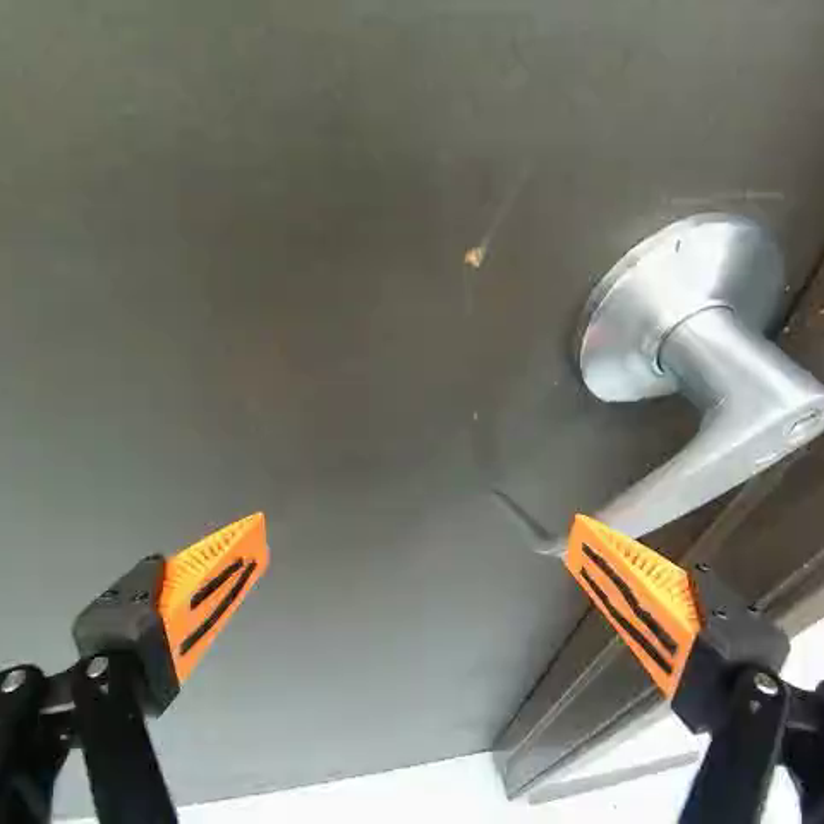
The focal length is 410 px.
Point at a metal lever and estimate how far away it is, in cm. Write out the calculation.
Location: (677, 318)
Edges: (623, 256), (738, 485)
Apparent span = √((738 - 623)² + (485 - 256)²) = 256 px
Actual span ≈ 9.2 cm
Depth = focal length × actual span / apparent span = 410 × 9.2 / 256 = 14.7 cm
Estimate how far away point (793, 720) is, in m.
0.094
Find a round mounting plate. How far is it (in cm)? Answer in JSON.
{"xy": [702, 261], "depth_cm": 15.3}
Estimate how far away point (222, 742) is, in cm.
48.8
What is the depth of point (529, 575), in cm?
32.0
